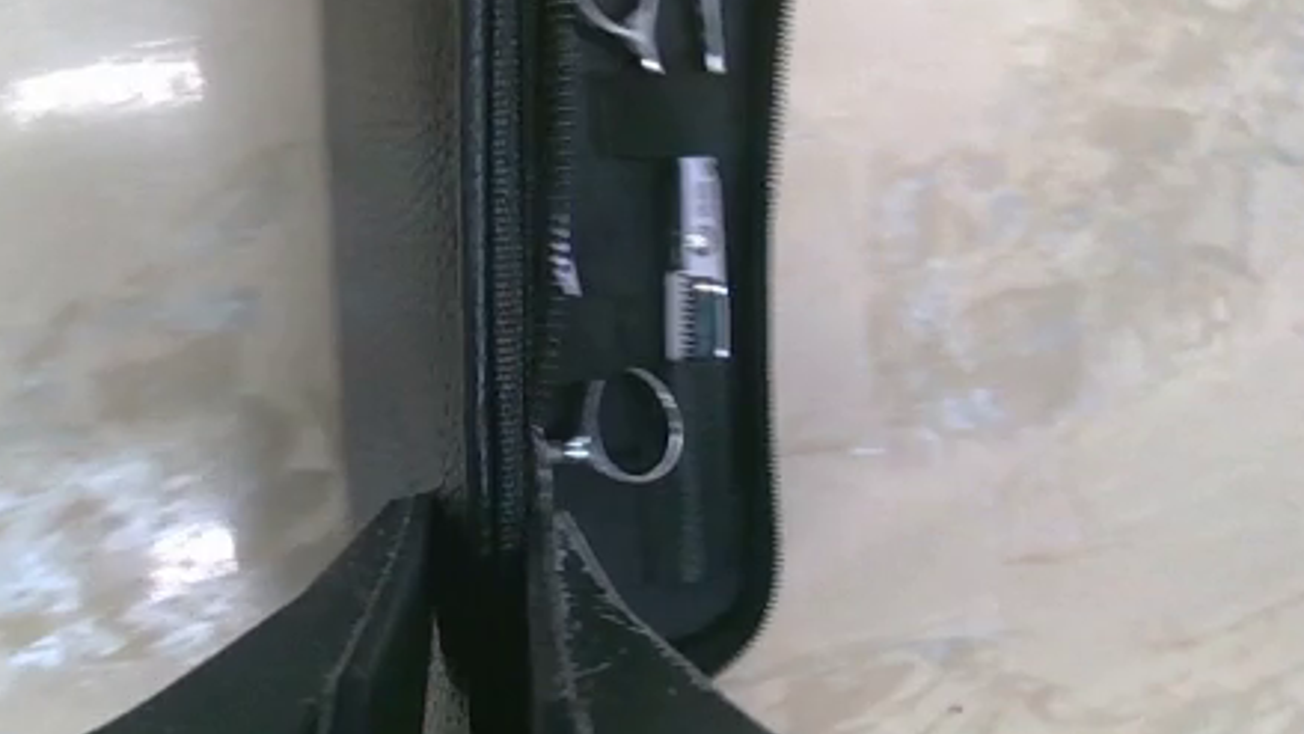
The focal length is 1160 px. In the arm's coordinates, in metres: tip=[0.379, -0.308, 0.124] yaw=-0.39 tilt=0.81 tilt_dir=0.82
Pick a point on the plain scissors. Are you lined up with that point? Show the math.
Plain scissors: pixel (696, 331)
Where the gripper would land if lowered vertically: (321, 411)
Gap right in the picture ~ 0.087 m
Gap up in the picture ~ 0.015 m
Picture right, in the arm's axes = (cos(yaw), sin(yaw)) = (cos(-0.39), sin(-0.39)) = (0.925, -0.380)
Picture up, in the arm's axes = (-sin(yaw), cos(yaw)) = (0.380, 0.925)
Move = gap right * picture right + gap up * picture up = 0.087 * (0.925, -0.380) + 0.015 * (0.380, 0.925) = (0.086, -0.019) m
New position = tip + move = (0.379, -0.308) + (0.086, -0.019) = (0.465, -0.327) m
Length of the move = sqrt(0.086**2 + (-0.019)**2) = 0.088 m
Lined up (within 0.02 m)? 0.088 >= 0.02, so no
